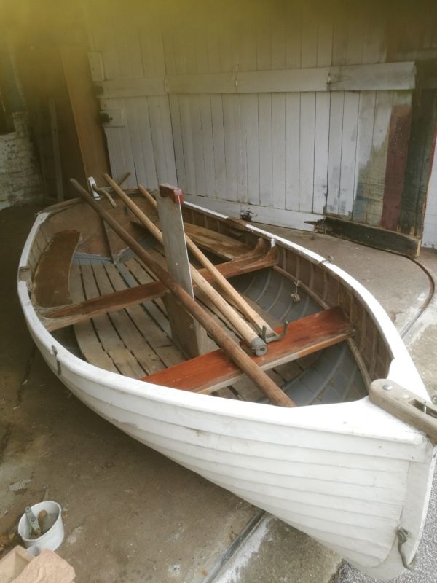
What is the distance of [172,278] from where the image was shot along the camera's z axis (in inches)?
98.0

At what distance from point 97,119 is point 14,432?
4727 millimetres

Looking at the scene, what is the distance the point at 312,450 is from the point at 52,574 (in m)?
0.94

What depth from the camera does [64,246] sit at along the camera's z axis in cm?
369

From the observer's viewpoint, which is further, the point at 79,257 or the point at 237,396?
the point at 79,257

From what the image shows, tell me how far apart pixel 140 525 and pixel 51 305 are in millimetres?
1366

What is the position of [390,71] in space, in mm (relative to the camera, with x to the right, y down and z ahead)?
(1421, -1812, 3676)

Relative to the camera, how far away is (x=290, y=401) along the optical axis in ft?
5.65

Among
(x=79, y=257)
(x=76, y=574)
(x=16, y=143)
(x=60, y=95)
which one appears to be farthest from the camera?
(x=16, y=143)

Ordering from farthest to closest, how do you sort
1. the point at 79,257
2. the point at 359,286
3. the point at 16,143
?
the point at 16,143, the point at 79,257, the point at 359,286

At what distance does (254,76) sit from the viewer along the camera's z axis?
4.59m

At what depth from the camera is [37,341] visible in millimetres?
2334

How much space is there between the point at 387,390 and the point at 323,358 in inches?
39.5

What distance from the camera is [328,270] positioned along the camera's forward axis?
7.94 ft

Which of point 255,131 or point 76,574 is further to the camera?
point 255,131

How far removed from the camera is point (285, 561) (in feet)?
5.90

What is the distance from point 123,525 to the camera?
1992 mm

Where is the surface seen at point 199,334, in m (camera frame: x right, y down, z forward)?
(-0.10, 0.23, 2.36)

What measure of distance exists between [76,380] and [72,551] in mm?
712

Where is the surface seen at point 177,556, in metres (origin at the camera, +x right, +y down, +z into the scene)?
(-0.17, 1.10, 1.84)

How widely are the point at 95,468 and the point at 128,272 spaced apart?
6.25ft

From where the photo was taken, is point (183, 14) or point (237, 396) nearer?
point (237, 396)

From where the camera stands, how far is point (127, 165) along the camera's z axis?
618 cm
